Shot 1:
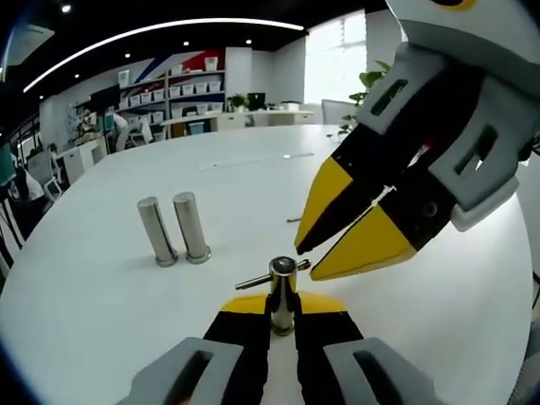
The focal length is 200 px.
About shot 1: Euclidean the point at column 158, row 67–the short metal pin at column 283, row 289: 6.02 meters
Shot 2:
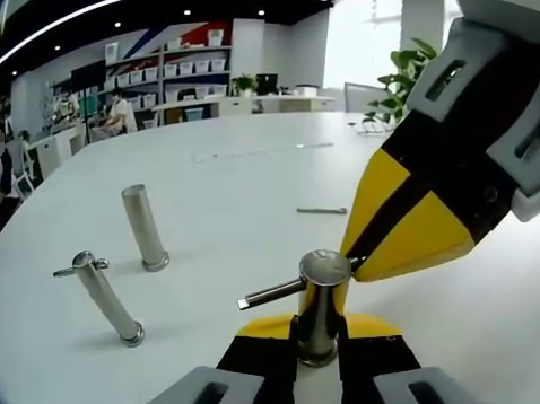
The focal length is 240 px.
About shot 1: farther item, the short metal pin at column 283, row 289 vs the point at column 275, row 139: the point at column 275, row 139
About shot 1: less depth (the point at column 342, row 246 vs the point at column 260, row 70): the point at column 342, row 246
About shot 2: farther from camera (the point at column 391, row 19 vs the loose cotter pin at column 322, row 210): the point at column 391, row 19
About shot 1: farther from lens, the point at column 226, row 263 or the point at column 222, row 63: the point at column 222, row 63
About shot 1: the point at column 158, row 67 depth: 3.83 meters
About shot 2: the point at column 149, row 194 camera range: 0.30 meters
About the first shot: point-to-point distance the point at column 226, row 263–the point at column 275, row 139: 0.61 meters
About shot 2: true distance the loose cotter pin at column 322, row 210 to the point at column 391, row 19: 3.66 meters
